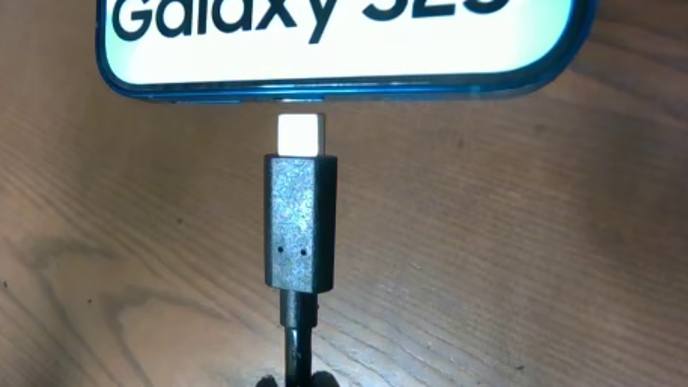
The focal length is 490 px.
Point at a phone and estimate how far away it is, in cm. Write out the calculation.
Position in the image: (216, 36)
Edge pixels: (97, 36), (584, 36)
Size in the image = 584 - 97 = 487 px
Real size ≈ 7.7 cm
Distance from the camera = focal length * real size / size in the image = 490 * 7.7 / 487 = 7.7 cm
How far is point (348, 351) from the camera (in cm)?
27.2
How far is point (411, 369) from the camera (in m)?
0.256
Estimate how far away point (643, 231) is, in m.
0.220
